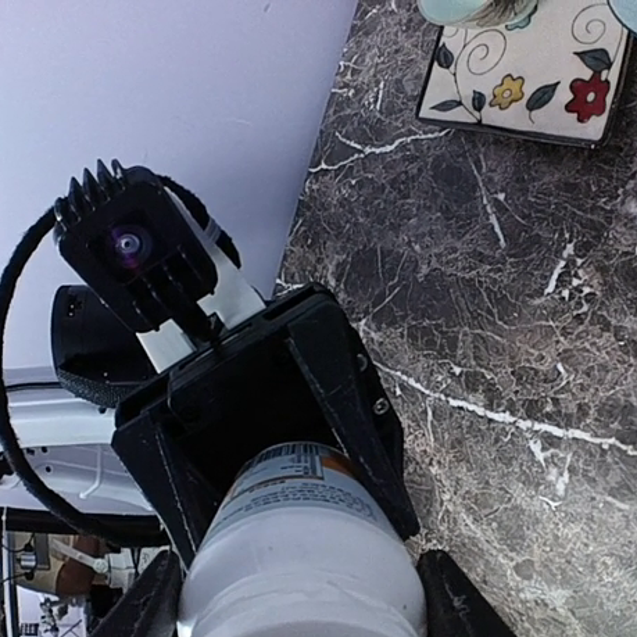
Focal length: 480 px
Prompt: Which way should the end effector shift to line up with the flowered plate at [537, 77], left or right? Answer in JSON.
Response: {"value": "right"}

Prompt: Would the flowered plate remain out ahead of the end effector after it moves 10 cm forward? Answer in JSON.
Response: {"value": true}

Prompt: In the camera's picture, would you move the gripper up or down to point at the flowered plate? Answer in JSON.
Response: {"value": "up"}

